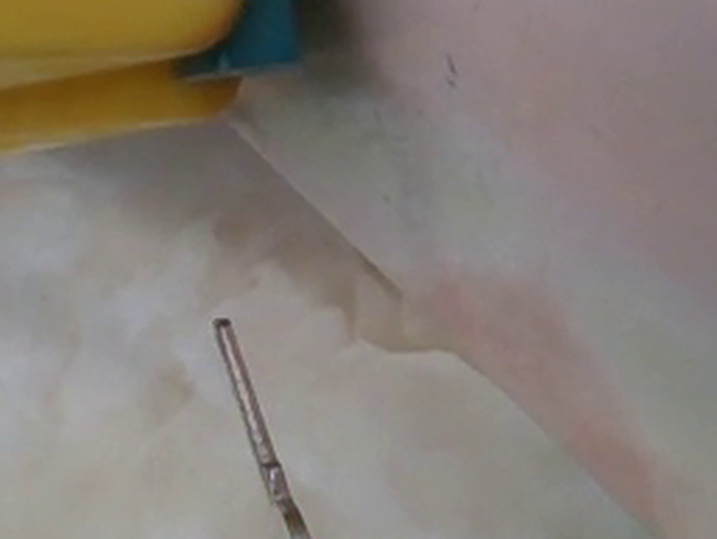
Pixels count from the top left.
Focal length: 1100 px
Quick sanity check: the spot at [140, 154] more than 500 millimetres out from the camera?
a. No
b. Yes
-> a
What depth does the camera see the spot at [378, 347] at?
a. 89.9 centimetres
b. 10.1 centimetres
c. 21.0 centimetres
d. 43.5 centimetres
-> c
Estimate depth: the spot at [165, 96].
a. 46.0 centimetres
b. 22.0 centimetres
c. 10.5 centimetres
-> c
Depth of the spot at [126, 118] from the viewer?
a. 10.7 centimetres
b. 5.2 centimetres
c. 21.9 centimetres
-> a
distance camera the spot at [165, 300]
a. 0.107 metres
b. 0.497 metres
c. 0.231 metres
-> c
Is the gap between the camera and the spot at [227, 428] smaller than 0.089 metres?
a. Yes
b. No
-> b
